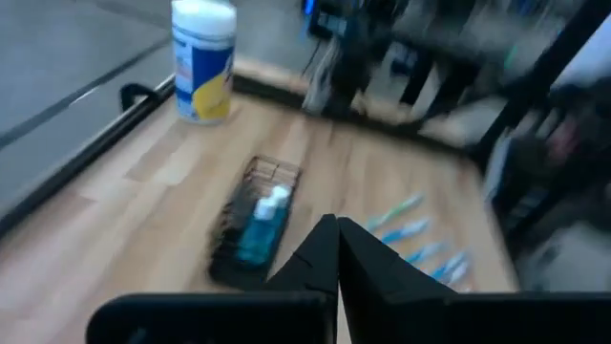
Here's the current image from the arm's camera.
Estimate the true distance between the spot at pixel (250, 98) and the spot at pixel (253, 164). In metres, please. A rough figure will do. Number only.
0.31
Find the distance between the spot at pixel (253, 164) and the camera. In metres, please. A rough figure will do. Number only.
0.65
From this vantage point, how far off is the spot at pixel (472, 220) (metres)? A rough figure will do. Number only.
0.68
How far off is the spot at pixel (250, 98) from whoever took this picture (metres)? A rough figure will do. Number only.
0.89
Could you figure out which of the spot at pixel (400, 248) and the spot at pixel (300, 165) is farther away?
spot at pixel (300, 165)
